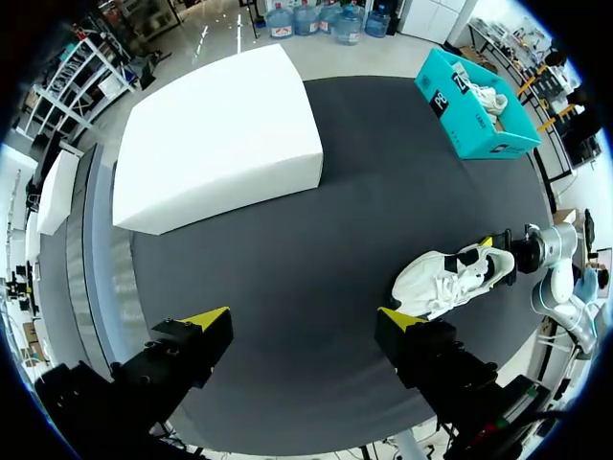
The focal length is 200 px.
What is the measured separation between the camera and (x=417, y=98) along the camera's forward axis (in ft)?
1.34

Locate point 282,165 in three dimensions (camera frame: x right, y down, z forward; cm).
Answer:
(-2.9, -8.9, 24.8)

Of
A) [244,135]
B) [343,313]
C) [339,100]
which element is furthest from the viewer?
[339,100]

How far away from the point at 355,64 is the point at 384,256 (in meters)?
0.54

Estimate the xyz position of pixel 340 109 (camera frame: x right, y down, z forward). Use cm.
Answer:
(8.3, -29.2, 40.2)

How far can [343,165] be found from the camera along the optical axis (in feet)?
1.26

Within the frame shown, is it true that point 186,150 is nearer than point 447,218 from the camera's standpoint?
Yes

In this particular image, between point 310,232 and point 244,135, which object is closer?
point 244,135

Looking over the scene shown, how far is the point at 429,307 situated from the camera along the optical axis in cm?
28.7

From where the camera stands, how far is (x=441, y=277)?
0.29 metres

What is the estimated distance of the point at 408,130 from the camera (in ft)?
1.29

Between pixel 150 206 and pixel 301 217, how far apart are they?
10.36 inches

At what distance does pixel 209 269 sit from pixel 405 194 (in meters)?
0.43

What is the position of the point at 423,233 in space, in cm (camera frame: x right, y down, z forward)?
(24.4, -0.3, 36.5)

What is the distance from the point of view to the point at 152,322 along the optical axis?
1.162 feet

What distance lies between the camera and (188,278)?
0.36 m

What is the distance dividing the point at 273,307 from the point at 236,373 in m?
0.18

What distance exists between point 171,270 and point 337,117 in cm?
50.2

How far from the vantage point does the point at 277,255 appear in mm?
367

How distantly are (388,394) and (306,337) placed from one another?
24.9cm

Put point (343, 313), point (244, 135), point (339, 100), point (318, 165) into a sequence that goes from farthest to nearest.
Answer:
1. point (339, 100)
2. point (343, 313)
3. point (318, 165)
4. point (244, 135)

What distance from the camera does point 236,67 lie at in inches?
10.40

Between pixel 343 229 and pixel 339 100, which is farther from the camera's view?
pixel 339 100
